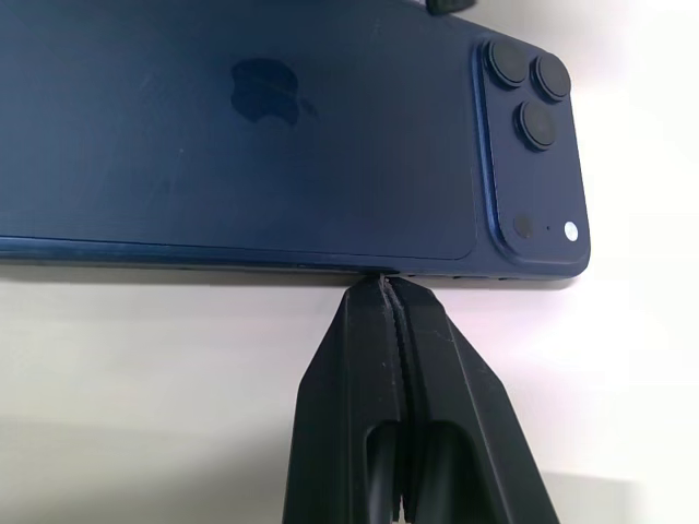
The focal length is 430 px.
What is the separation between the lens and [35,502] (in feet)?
0.24

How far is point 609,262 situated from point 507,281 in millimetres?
47

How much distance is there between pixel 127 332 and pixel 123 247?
1.7 cm

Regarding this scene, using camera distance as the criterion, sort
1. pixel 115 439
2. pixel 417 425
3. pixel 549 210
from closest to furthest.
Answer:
pixel 417 425
pixel 115 439
pixel 549 210

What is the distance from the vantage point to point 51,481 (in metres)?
0.07

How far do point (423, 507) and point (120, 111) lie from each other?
8.4cm

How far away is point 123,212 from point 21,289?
23mm

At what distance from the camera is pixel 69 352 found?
0.08 metres

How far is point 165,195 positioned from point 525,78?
10.8 cm

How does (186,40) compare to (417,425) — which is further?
(186,40)

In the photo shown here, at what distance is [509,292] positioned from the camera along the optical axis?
12.0 cm

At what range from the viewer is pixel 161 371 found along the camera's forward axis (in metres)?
0.08

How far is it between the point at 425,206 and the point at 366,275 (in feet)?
0.07

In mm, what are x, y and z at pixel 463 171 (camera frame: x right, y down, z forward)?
(31, -23, 110)

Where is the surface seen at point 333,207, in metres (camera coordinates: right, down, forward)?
(-0.002, -0.011, 0.091)

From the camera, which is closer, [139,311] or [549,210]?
[139,311]

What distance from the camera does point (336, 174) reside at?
0.09 meters

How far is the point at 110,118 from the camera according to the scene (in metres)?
0.08

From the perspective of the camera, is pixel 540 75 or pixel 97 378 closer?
pixel 97 378

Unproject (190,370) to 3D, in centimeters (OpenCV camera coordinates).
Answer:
(-3.0, 2.1, 8.4)

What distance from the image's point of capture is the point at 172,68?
85 mm

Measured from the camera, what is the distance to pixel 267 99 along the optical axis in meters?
0.09

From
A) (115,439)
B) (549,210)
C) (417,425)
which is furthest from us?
(549,210)
